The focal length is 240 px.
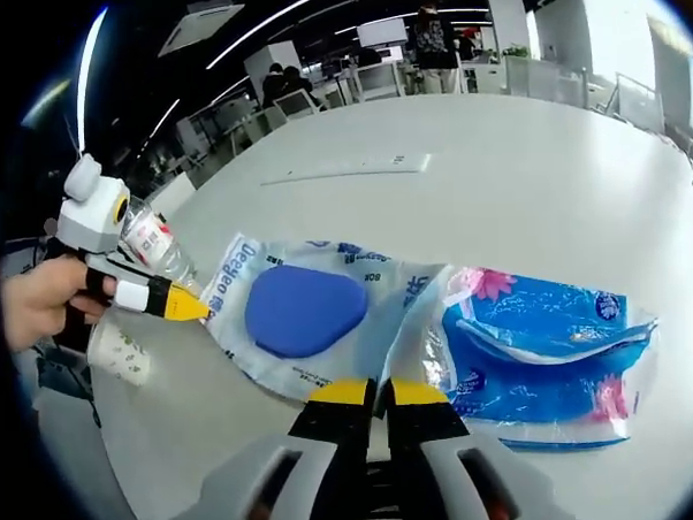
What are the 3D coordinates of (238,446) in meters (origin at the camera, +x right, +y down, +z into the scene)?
(-0.080, 0.127, 0.119)

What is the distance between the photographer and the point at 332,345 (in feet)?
0.481

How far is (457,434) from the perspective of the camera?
0.057m

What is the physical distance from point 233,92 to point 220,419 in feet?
17.866

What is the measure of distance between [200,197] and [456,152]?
64.2 cm

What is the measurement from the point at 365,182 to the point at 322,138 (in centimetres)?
30.3

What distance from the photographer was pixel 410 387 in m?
0.093

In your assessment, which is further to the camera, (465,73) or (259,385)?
(465,73)

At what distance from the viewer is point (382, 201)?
0.251m

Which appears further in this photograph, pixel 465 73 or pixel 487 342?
pixel 465 73

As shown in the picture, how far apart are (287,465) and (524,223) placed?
22.8 cm

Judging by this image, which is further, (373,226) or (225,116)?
(225,116)

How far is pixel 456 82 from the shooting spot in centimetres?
173.6

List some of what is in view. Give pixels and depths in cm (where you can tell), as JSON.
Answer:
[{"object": "blue tissue pack", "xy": [550, 345], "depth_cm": 7.8}, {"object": "bottle", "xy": [159, 245]}, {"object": "paper cup", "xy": [119, 352]}]

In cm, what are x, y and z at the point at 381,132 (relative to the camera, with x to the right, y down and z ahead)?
(6.2, -24.9, 42.5)

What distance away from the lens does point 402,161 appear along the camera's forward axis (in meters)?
0.305

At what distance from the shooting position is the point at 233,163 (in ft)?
2.376

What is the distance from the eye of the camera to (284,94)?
2346mm
